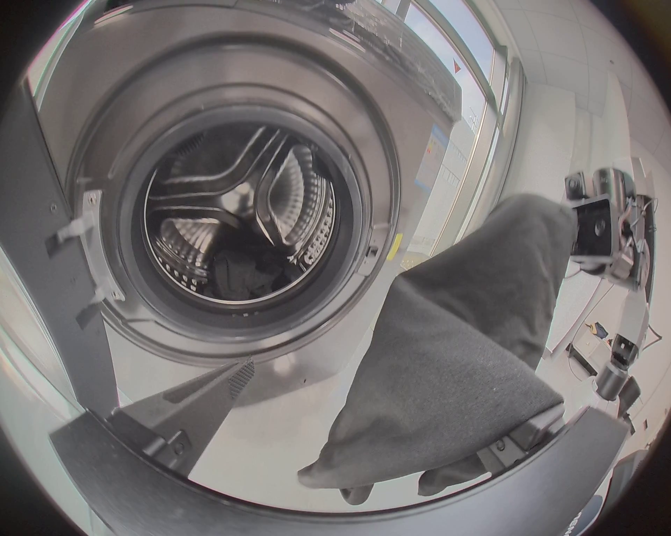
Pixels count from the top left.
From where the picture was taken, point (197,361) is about 233 mm away.
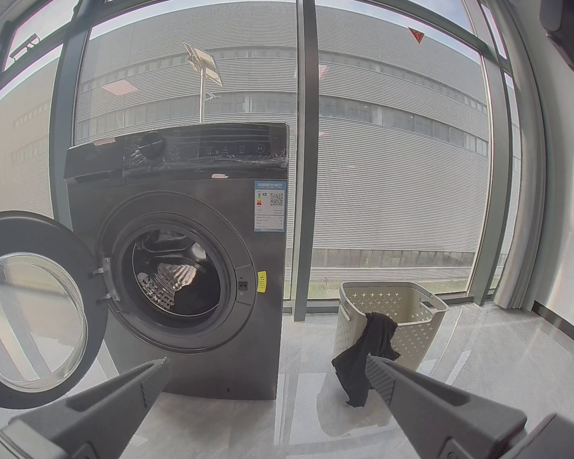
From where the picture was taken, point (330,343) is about 920 mm away.
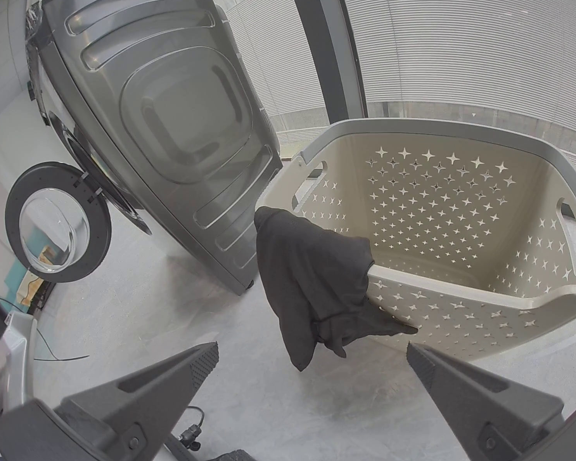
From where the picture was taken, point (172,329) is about 599 mm away.
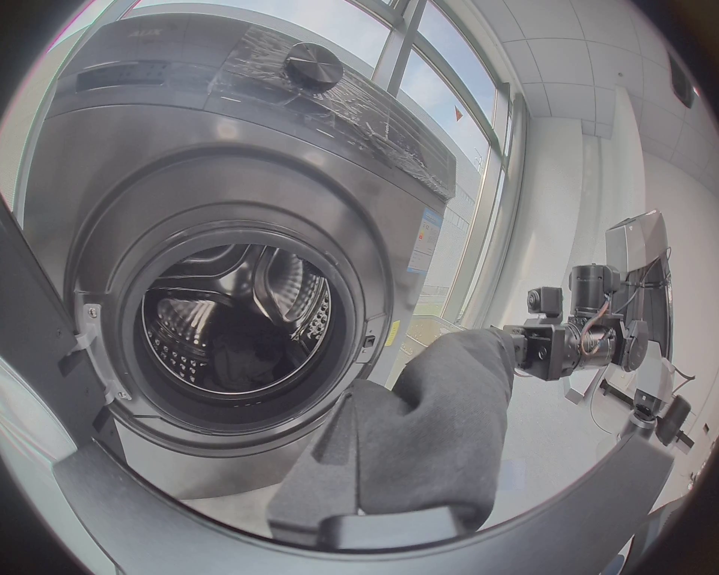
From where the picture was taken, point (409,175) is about 246 mm away.
